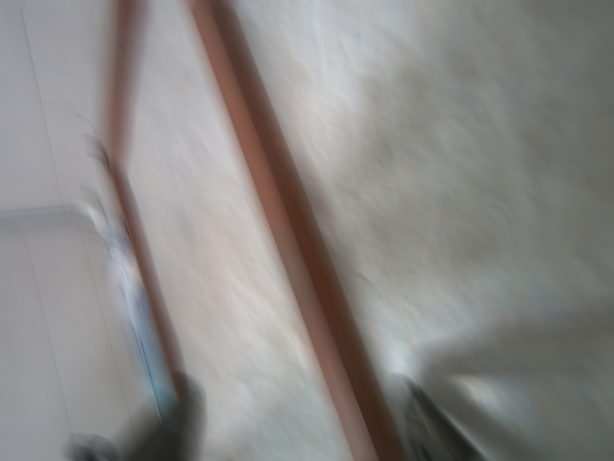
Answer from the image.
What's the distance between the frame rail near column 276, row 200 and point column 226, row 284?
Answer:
10.6cm
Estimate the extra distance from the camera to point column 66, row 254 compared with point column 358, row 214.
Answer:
66.2cm
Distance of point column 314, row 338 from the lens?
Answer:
11.3cm
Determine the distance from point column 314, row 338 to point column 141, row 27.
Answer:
27.9cm
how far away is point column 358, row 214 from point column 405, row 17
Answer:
5.9cm
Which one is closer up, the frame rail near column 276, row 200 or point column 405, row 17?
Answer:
point column 405, row 17
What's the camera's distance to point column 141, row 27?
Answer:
23.0cm
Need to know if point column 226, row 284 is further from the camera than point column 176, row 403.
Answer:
yes
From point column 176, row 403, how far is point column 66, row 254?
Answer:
97.8cm
